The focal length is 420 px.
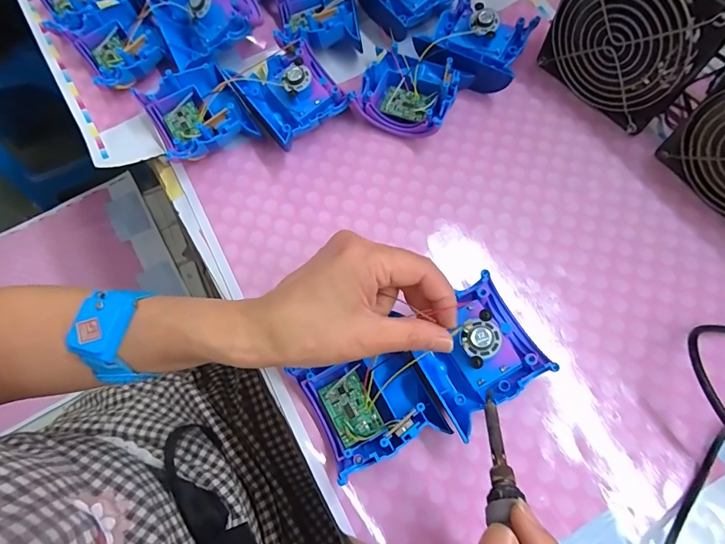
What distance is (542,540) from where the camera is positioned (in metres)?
0.191

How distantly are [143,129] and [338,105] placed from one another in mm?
189

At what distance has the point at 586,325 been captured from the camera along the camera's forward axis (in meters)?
0.320

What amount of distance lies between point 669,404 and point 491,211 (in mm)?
190

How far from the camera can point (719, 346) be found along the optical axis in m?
0.308

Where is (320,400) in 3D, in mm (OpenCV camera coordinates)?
(-29, 89, 293)

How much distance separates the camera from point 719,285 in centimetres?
32.8

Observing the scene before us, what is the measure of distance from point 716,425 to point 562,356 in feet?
0.361

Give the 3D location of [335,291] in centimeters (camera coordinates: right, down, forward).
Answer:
(-1.4, 1.0, 22.5)

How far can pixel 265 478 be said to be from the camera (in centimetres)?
43.0

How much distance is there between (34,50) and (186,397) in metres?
0.809

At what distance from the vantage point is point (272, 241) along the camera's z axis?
35.4 cm

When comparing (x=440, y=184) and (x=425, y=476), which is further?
(x=440, y=184)

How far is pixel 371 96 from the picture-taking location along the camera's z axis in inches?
14.51

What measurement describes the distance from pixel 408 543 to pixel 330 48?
0.418 meters

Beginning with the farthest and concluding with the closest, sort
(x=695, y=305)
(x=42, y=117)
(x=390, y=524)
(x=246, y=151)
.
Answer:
(x=42, y=117) → (x=246, y=151) → (x=695, y=305) → (x=390, y=524)

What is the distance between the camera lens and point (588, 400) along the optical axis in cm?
30.2

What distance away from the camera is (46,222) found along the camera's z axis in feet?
2.888

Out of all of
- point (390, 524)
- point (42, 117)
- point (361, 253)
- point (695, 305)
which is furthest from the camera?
point (42, 117)

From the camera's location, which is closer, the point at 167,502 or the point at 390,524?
the point at 390,524

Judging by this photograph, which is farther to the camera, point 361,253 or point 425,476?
point 425,476

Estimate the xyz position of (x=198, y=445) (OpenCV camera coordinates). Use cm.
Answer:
(-15.6, 16.5, 40.3)

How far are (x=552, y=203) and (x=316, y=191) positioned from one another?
0.202 meters
